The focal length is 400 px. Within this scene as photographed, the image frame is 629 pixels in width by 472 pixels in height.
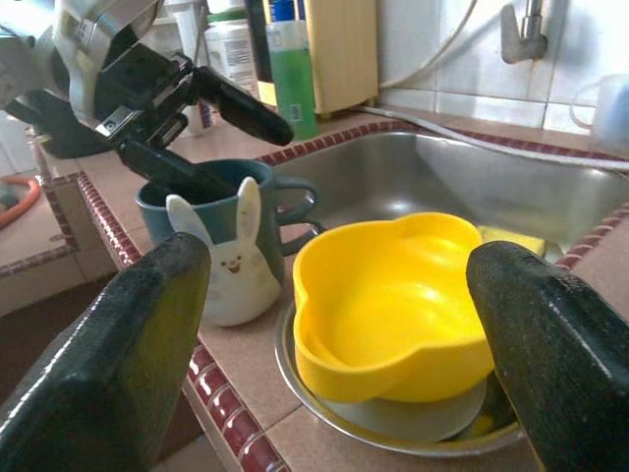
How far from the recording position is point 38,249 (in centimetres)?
62.5

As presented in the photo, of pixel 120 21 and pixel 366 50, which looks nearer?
pixel 120 21

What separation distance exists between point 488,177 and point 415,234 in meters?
0.382

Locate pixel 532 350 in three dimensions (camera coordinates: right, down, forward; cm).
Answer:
(4.0, 2.2, 7.2)

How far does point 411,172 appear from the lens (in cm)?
67.8

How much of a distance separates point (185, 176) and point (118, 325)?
0.609 feet

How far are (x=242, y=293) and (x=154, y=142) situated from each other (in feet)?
0.345

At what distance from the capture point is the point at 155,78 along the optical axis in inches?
9.03

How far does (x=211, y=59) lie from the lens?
91.6 cm

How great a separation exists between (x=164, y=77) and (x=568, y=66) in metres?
0.527

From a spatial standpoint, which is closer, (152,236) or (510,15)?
(152,236)

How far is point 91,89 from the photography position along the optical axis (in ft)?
0.739

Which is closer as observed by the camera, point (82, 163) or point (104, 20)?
point (104, 20)

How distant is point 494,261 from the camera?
87mm

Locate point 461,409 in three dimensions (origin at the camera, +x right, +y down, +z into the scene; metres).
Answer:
(0.065, 0.079, 0.173)

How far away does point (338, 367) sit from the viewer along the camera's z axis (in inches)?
5.46

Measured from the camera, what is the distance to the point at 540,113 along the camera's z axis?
0.568m

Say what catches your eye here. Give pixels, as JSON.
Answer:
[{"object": "handle", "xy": [301, 207]}]
